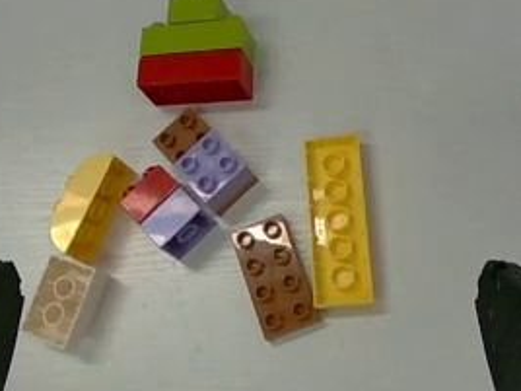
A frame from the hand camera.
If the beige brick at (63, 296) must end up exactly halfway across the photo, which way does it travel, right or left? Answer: Right.
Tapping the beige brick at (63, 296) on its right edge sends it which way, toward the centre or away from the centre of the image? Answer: Away from the centre.
